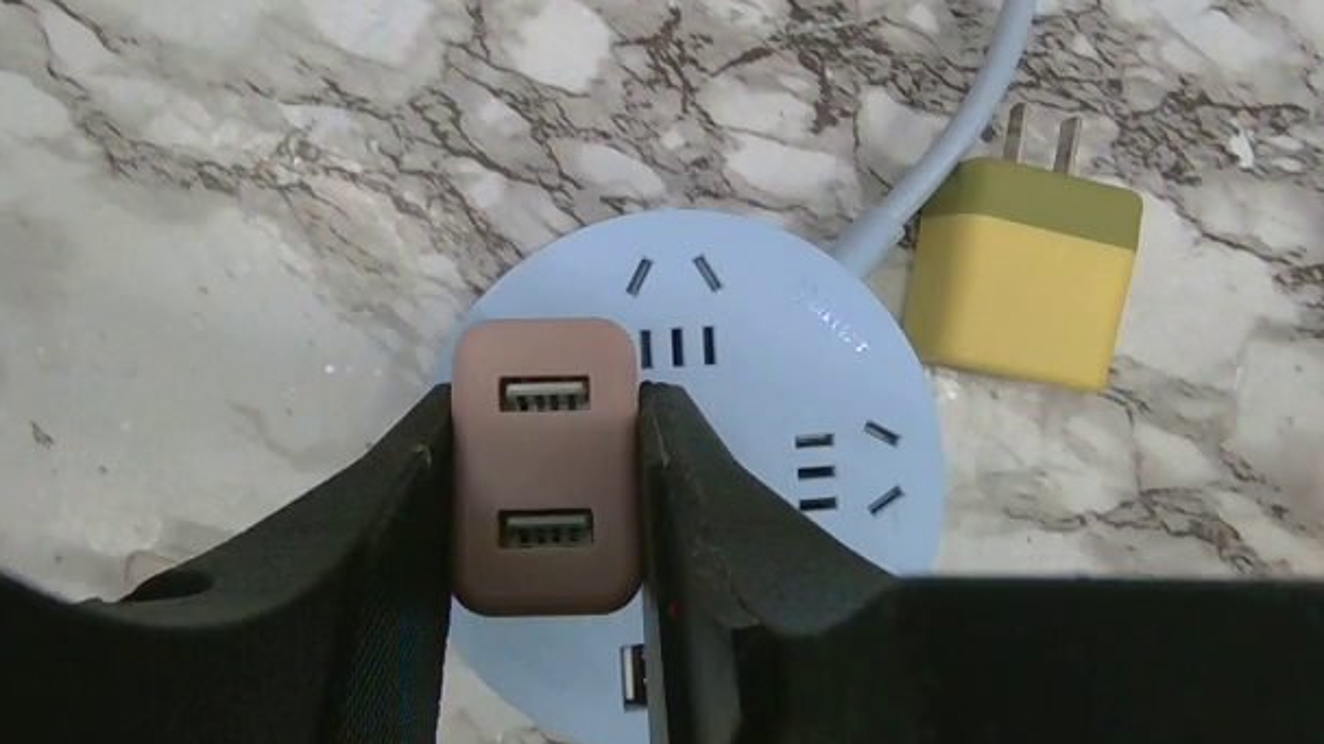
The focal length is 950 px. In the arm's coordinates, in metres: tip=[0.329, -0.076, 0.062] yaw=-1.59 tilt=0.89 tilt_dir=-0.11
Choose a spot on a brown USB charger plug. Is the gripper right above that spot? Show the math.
Brown USB charger plug: pixel (542, 376)
Spot straight below the gripper: (531, 374)
Offset right in the picture ≈ -0.003 m
Offset up in the picture ≈ 0.006 m
Picture right, in the arm's axes = (cos(yaw), sin(yaw)) = (cos(-1.59), sin(-1.59)) = (-0.019, -1.000)
Picture up, in the arm's axes = (-sin(yaw), cos(yaw)) = (1.000, -0.019)
Move = offset right · picture right + offset up · picture up = -0.003 · (-0.019, -1.000) + 0.006 · (1.000, -0.019) = (0.006, 0.003) m
Target = tip + move = (0.329, -0.076) + (0.006, 0.003) = (0.335, -0.073) m
Length of the move = √(0.006² + 0.003²) = 0.007 m
Lined up (within 0.02 m)? 0.007 < 0.02, so yes
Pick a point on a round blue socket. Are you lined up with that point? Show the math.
Round blue socket: pixel (766, 332)
Spot straight below the gripper: (531, 374)
Offset right in the picture ≈ 0.046 m
Offset up in the picture ≈ 0.011 m
Picture right, in the arm's axes = (cos(yaw), sin(yaw)) = (cos(-1.59), sin(-1.59)) = (-0.019, -1.000)
Picture up, in the arm's axes = (-sin(yaw), cos(yaw)) = (1.000, -0.019)
Move = offset right · picture right + offset up · picture up = 0.046 · (-0.019, -1.000) + 0.011 · (1.000, -0.019) = (0.010, -0.046) m
Target = tip + move = (0.329, -0.076) + (0.010, -0.046) = (0.339, -0.122) m
Length of the move = √(0.010² + (-0.046)²) = 0.047 m
Lined up (within 0.02 m)? 0.047 ≥ 0.02, so no
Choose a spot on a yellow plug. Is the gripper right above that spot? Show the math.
Yellow plug: pixel (1017, 289)
Spot straight below the gripper: (531, 374)
Offset right in the picture ≈ 0.102 m
Offset up in the picture ≈ 0.019 m
Picture right, in the arm's axes = (cos(yaw), sin(yaw)) = (cos(-1.59), sin(-1.59)) = (-0.019, -1.000)
Picture up, in the arm's axes = (-sin(yaw), cos(yaw)) = (1.000, -0.019)
Move = offset right · picture right + offset up · picture up = 0.102 · (-0.019, -1.000) + 0.019 · (1.000, -0.019) = (0.017, -0.102) m
Target = tip + move = (0.329, -0.076) + (0.017, -0.102) = (0.346, -0.178) m
Length of the move = √(0.017² + (-0.102)²) = 0.103 m
Lined up (within 0.02 m)? 0.103 ≥ 0.02, so no
